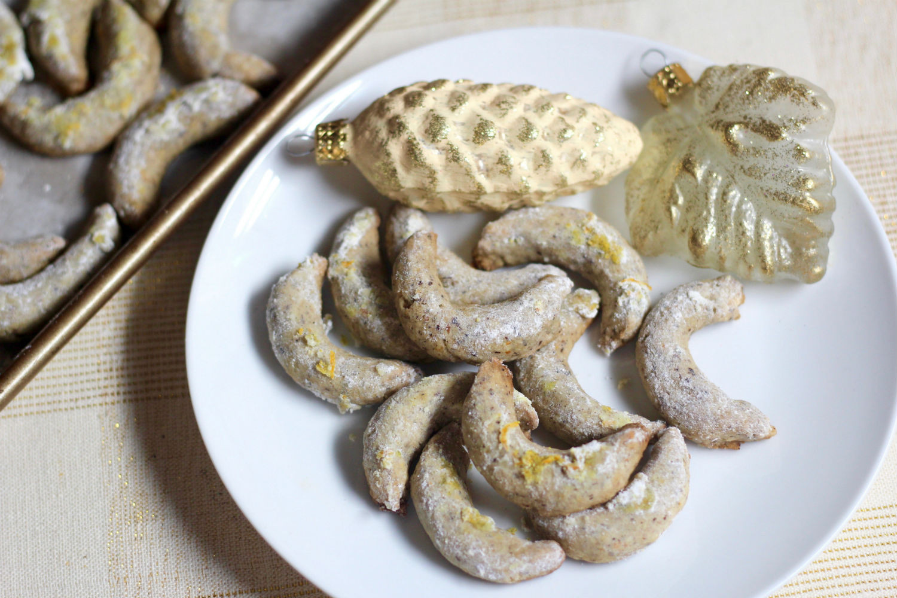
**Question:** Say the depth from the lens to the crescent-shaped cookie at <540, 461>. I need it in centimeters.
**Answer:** 33cm.

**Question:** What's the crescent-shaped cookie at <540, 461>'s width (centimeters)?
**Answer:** 2cm.

